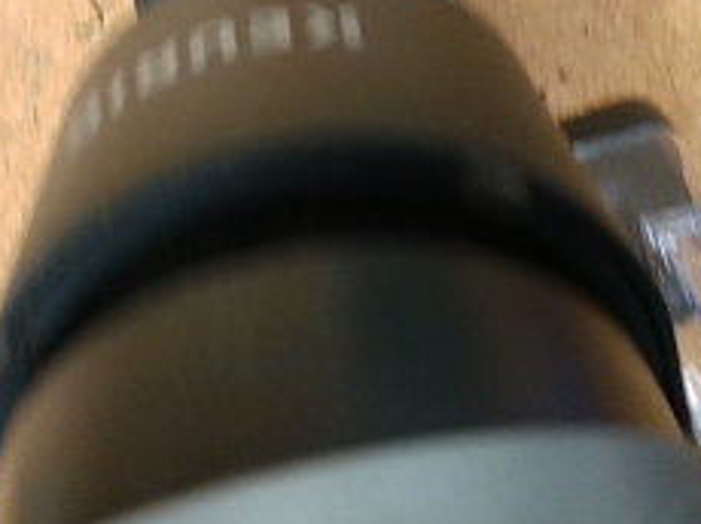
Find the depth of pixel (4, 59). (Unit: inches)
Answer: Depth: 15.7 in.
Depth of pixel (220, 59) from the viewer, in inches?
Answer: It's roughly 6.0 in from the lens.
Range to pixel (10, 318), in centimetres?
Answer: 13.9 cm or so.
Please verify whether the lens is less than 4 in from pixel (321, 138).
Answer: No.
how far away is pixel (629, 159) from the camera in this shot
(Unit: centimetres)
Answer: Its depth is about 41.1 cm.
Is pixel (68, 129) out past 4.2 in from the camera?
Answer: Yes.
